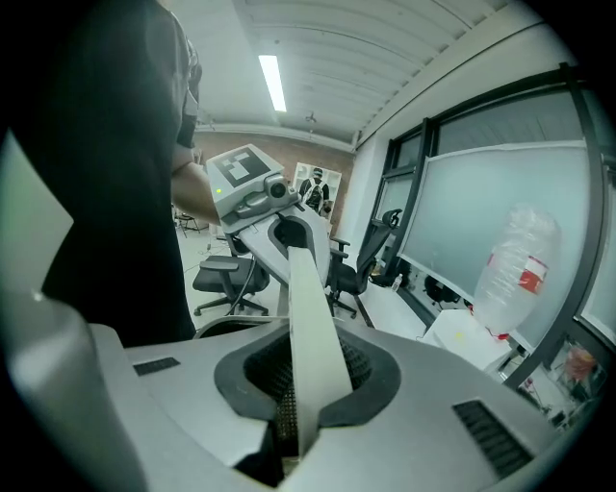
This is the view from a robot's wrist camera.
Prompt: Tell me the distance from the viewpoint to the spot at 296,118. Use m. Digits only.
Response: 2.326

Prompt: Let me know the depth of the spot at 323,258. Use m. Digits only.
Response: 0.153

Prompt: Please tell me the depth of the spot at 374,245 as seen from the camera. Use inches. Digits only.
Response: 45.0

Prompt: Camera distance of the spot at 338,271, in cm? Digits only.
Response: 129.0

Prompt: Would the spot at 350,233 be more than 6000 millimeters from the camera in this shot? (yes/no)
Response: no

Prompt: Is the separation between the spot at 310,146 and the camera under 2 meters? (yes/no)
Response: no

